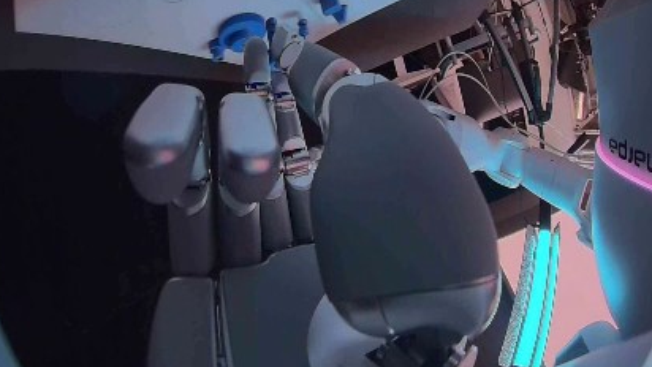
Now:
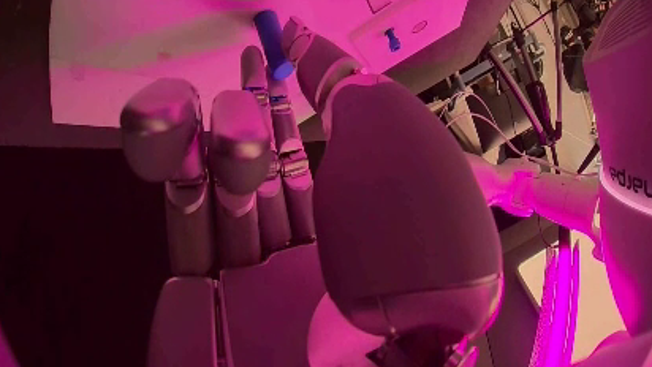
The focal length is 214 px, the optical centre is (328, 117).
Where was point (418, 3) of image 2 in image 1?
out of view
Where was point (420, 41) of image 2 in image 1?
out of view
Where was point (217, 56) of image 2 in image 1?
out of view
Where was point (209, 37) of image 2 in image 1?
out of view
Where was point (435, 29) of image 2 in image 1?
out of view
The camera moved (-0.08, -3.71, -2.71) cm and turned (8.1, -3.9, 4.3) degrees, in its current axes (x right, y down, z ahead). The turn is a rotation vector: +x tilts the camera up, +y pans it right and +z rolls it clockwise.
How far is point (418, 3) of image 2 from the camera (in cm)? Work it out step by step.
Match in image 1: out of view, so can't triangulate
Depth ~ 20.4 cm
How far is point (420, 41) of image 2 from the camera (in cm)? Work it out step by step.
Match in image 1: out of view, so can't triangulate
Depth ~ 30.1 cm
